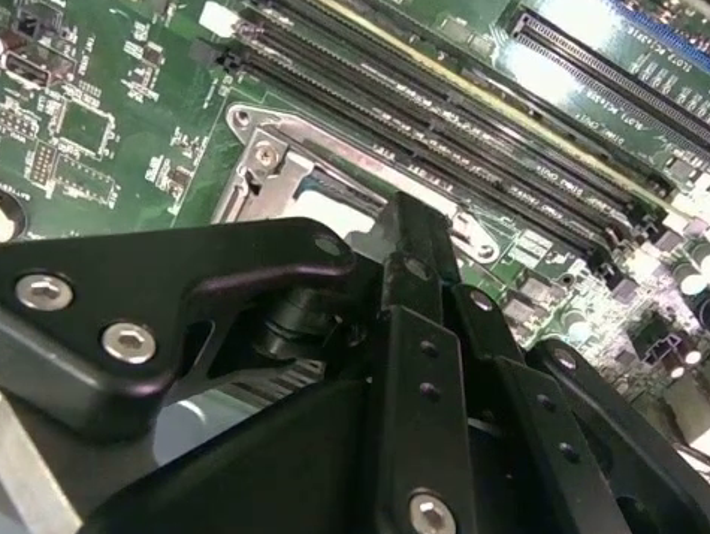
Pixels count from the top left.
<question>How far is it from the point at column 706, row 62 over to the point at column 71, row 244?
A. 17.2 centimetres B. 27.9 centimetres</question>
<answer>A</answer>
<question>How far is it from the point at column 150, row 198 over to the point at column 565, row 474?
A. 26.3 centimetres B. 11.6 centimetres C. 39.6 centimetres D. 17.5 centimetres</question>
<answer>D</answer>
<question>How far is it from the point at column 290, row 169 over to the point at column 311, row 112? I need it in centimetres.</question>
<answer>2.0 centimetres</answer>
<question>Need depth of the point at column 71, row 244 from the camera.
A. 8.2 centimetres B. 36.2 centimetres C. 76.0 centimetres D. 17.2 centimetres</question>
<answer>A</answer>
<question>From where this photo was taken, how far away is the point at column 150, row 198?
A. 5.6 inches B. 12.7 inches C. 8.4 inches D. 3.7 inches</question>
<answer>C</answer>
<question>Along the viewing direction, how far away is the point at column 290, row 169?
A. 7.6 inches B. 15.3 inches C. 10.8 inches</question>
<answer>A</answer>
